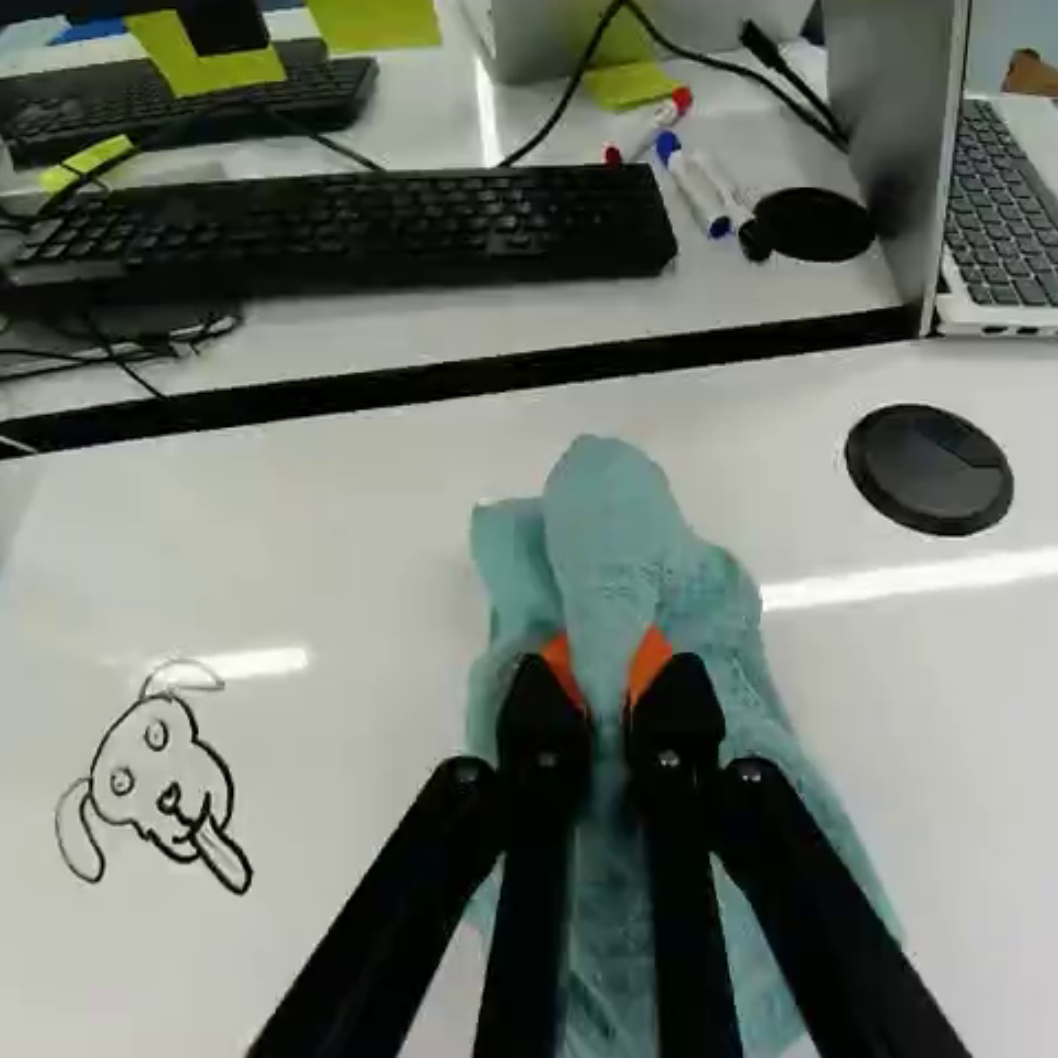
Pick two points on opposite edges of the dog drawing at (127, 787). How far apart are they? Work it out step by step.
True span ~ 7.4 cm
Endpoints: (63, 797), (231, 773)
Span in the image = sqrt((231 - 63)**2 + (797 - 773)**2) = 170 px
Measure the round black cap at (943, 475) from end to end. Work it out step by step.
True span ~ 9.3 cm
Endpoints: (847, 437), (1010, 502)
Span in the image = sqrt((1010 - 847)**2 + (502 - 437)**2) = 175 px
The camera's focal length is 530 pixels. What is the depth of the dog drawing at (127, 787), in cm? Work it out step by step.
Distance from the camera = focal length * true span / span in the image = 530 * 7.4 / 170 = 23.1 cm
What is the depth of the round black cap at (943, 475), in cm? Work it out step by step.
Distance from the camera = focal length * true span / span in the image = 530 * 9.3 / 175 = 28.2 cm
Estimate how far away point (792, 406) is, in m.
0.318
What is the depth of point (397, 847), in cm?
10.6
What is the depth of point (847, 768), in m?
0.227
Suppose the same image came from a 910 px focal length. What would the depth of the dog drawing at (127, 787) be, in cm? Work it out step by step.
Distance from the camera = focal length * true span / span in the image = 910 * 7.4 / 170 = 39.6 cm
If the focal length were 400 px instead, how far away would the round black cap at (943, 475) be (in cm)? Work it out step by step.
Distance from the camera = focal length * true span / span in the image = 400 * 9.3 / 175 = 21.3 cm
